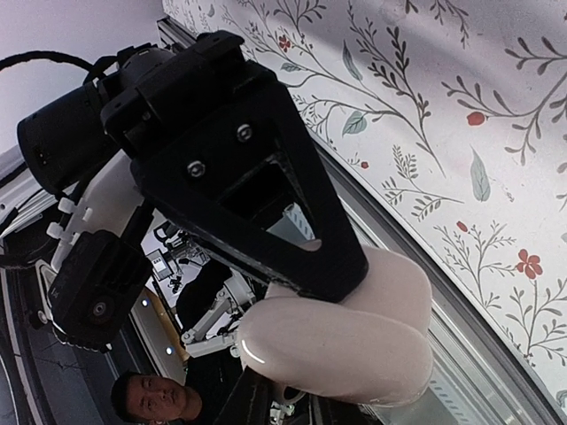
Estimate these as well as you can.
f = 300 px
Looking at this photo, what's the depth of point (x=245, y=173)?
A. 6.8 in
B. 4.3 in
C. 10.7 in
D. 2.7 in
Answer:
B.
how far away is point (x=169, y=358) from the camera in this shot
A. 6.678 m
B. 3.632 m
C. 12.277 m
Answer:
B.
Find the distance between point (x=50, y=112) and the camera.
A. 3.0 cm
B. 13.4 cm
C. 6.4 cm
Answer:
B.
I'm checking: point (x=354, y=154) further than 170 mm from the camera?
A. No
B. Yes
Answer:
B.
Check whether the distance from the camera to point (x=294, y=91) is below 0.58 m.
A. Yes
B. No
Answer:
A.
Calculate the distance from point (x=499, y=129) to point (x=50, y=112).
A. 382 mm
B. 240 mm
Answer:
B.
